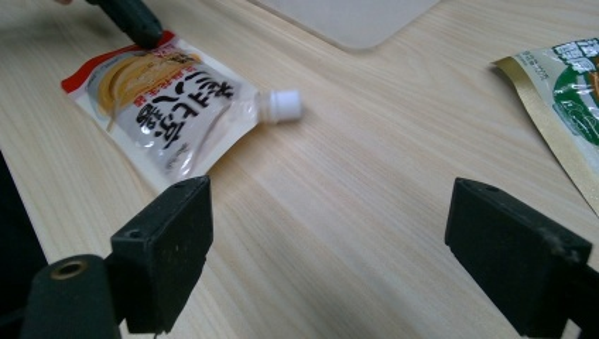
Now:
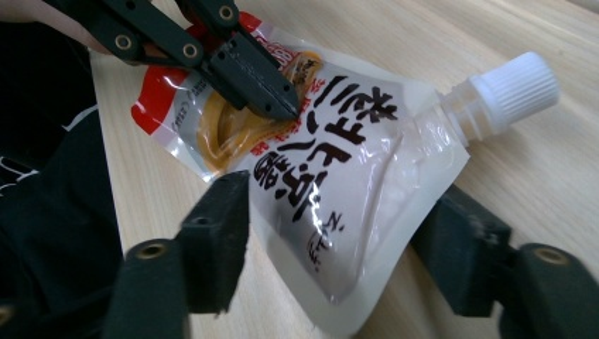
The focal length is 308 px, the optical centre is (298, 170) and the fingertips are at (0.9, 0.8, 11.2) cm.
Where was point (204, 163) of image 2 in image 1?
[97, 107]
